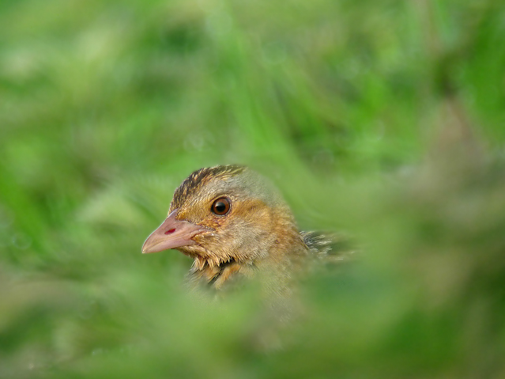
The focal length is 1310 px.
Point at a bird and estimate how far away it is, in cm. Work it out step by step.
Location: (236, 229)
Opposite edges: (170, 209), (328, 253)
Span in pixels = sqrt((328 - 170)^2 + (253 - 209)^2) = 164 px
Physical span: about 5.5 cm
Distance from the camera = focal length * physical span / span in pixels = 1310 * 5.5 / 164 = 43.9 cm
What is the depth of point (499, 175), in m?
0.21
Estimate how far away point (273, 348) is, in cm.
20.8
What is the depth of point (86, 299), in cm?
21.8
